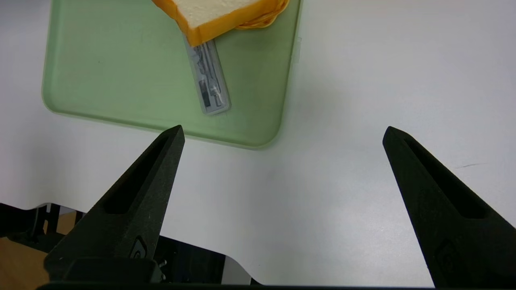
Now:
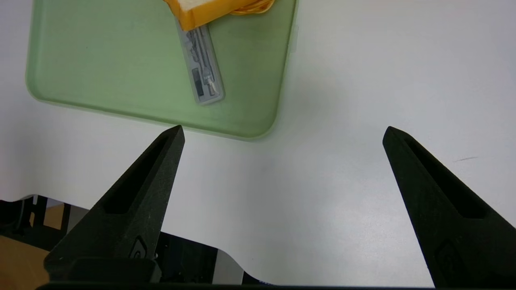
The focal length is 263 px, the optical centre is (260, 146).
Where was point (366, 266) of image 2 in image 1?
[371, 271]
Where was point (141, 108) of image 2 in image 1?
[151, 119]
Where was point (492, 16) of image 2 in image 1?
[490, 25]
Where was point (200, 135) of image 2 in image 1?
[207, 144]
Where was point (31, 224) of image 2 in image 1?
[45, 232]
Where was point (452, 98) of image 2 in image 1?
[452, 105]
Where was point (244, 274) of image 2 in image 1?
[251, 280]
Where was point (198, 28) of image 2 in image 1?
[205, 43]
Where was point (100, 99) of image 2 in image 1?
[112, 110]
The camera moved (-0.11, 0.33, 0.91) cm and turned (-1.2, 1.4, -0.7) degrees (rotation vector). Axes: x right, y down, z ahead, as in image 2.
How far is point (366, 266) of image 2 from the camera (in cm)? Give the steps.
In image 1: (371, 271)
Lens distortion: small
With the camera's turn undone = (371, 271) rotated by (1.2, -1.4, 0.7) degrees = (361, 264)
Shift in x = 361 - 366 = -5 px, too small to triangulate
Depth by eye ~ 28.8 cm
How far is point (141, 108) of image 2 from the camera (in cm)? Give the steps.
In image 1: (151, 119)
Lens distortion: small
With the camera's turn undone = (151, 119) rotated by (1.2, -1.4, 0.7) degrees = (143, 112)
Shift in y = 112 - 108 = 4 px, too small to triangulate
Depth by eye ~ 34.8 cm
